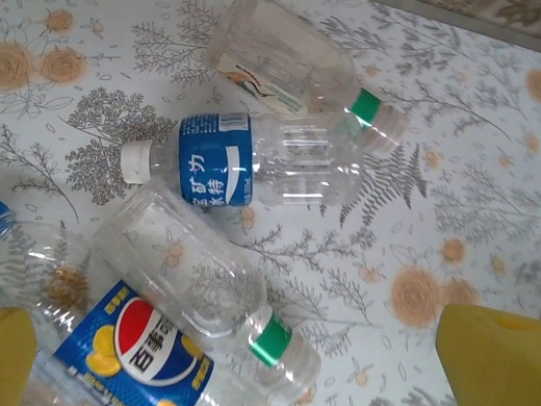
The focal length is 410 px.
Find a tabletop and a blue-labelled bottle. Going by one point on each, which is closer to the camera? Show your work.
Tabletop: at (17, 20), depth ≈ 31.1 cm
Blue-labelled bottle: at (239, 175), depth ≈ 25.7 cm
Comparison: 25.7 < 31.1
Closer: blue-labelled bottle
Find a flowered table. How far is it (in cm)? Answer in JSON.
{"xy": [473, 228], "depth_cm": 35.3}
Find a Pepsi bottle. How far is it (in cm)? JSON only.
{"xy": [135, 357], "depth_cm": 21.9}
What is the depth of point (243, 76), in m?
0.305
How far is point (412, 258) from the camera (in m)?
0.334
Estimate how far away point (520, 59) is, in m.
0.412
